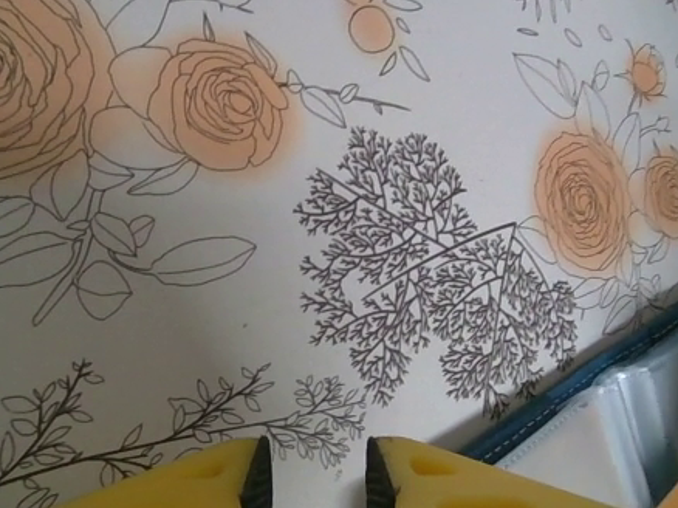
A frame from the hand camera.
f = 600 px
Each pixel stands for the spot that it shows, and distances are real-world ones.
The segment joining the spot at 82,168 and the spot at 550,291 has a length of 12 centimetres.
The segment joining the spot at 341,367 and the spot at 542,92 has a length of 10 centimetres.
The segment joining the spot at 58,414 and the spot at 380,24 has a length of 11 centimetres.
